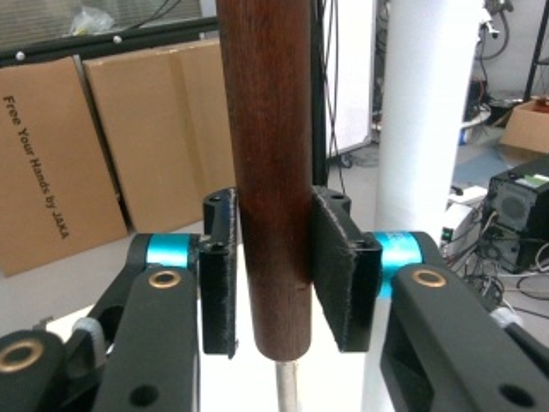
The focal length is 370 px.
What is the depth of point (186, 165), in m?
1.976
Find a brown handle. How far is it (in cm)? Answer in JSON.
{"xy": [263, 26], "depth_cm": 7.3}
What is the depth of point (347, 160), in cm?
261.4
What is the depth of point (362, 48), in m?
2.336
